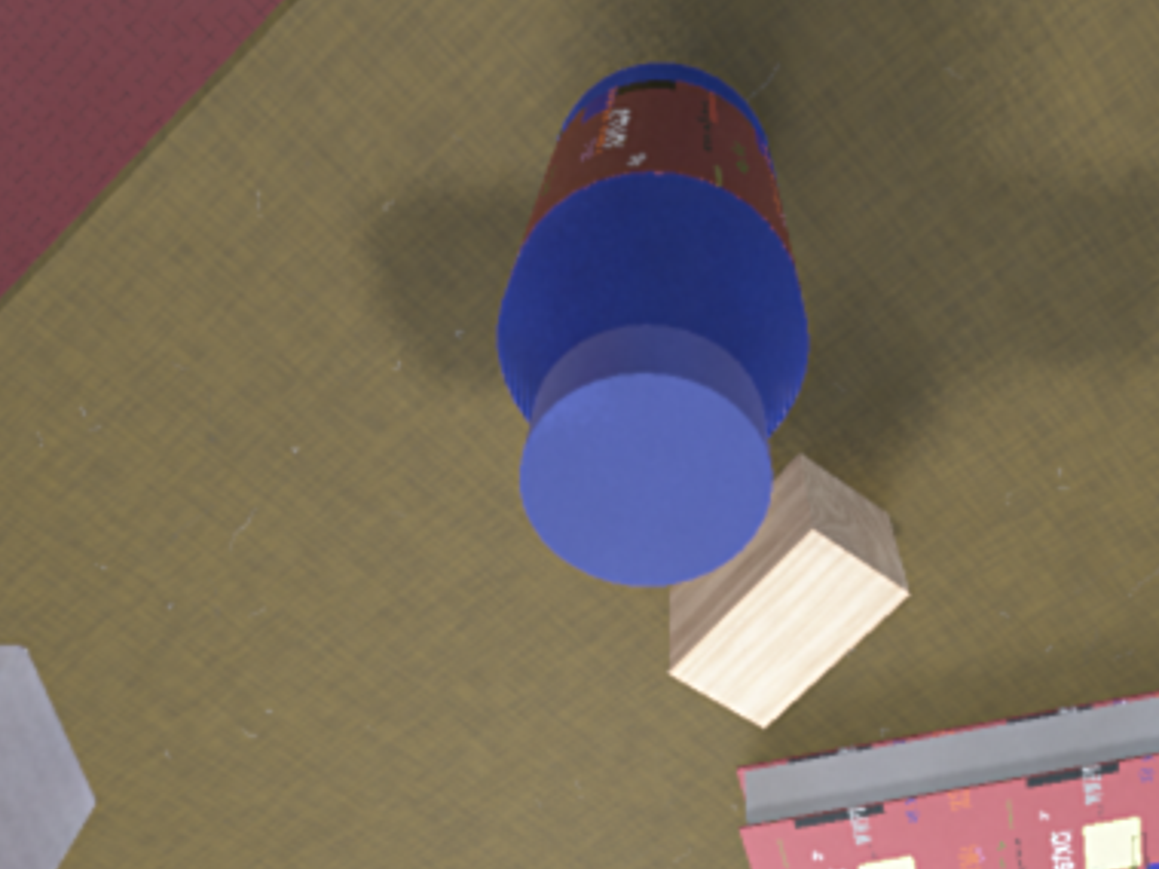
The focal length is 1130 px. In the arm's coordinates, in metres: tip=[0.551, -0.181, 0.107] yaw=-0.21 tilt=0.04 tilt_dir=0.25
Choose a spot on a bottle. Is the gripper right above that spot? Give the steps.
Bottle: at (652, 328)
Going straight down, the gripper lands at: (648, 494)
Gap right in the picture ≈ 0.002 m
Gap up in the picture ≈ 0.016 m
Picture right, in the arm's axes = (cos(yaw), sin(yaw)) = (cos(-0.21), sin(-0.21)) = (0.978, -0.208)
Picture up, in the arm's axes = (-sin(yaw), cos(yaw)) = (0.208, 0.978)
Move = gap right · picture right + gap up · picture up = 0.002 · (0.978, -0.208) + 0.016 · (0.208, 0.978) = (0.005, 0.015) m
New position = tip + move = (0.551, -0.181) + (0.005, 0.015) = (0.556, -0.166) m
Distance to move = √(0.005² + 0.015²) = 0.016 m
Lined up (within 0.02 m)? 0.016 < 0.02, so yes
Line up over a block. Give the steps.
Block: at (787, 598)
Going straight down, the gripper lands at: (648, 494)
Gap right in the picture ≈ 0.025 m
Gap up in the picture ≈ -0.087 m
Picture right, in the arm's axes = (cos(yaw), sin(yaw)) = (cos(-0.21), sin(-0.21)) = (0.978, -0.208)
Picture up, in the arm's axes = (-sin(yaw), cos(yaw)) = (0.208, 0.978)
Move = gap right · picture right + gap up · picture up = 0.025 · (0.978, -0.208) + (-0.087) · (0.208, 0.978) = (0.006, -0.090) m
New position = tip + move = (0.551, -0.181) + (0.006, -0.090) = (0.557, -0.271) m
Distance to move = √(0.006² + (-0.090)²) = 0.090 m
Lined up before the move (within 0.02 m)? 0.090 ≥ 0.02, so no
